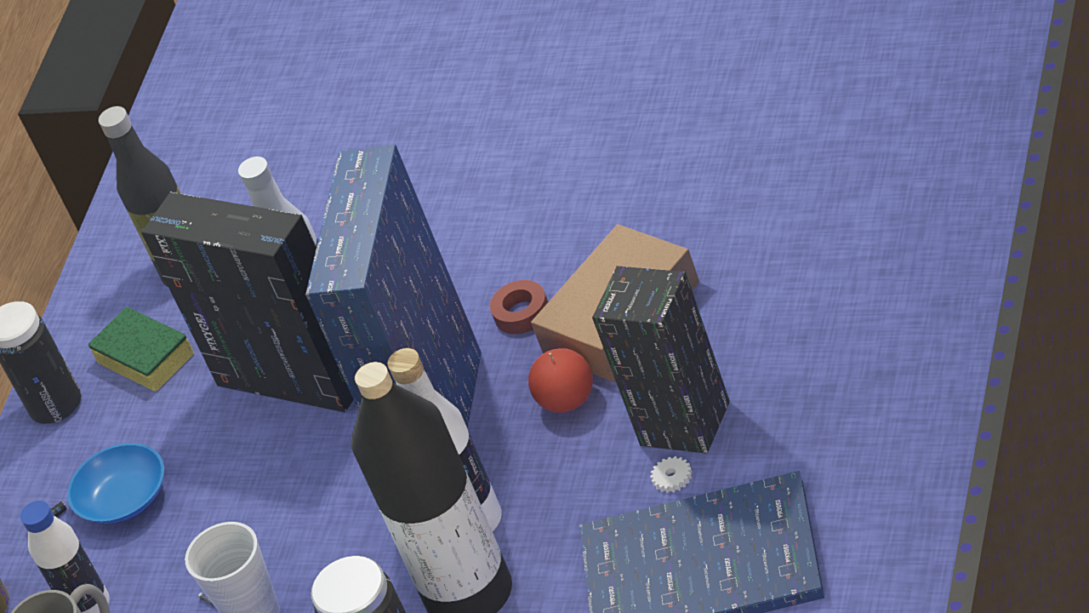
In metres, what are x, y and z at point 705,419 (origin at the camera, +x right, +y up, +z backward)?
(0.156, -0.109, -3.252)

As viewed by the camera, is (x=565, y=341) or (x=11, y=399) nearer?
(x=565, y=341)

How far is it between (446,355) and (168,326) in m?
0.378

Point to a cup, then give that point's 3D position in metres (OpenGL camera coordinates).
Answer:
(231, 570), at (-0.304, -0.256, -3.262)

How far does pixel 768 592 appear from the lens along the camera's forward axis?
310.2 centimetres

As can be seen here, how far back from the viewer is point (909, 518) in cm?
313.8

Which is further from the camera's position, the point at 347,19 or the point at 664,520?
the point at 347,19

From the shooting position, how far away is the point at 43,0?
551.8 cm

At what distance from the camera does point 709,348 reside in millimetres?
3246

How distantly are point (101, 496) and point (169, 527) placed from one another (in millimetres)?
95

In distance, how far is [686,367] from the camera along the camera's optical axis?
319.8 centimetres

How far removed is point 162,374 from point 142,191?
0.634 feet

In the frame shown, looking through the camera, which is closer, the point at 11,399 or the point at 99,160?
the point at 11,399

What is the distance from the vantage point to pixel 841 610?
3.084 metres

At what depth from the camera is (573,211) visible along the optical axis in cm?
355.7

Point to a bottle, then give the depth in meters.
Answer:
[59,554], 3.265 meters

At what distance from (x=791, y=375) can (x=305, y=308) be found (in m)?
0.487

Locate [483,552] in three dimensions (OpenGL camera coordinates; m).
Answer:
(-0.057, -0.231, -3.149)

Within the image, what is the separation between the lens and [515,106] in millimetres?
3700
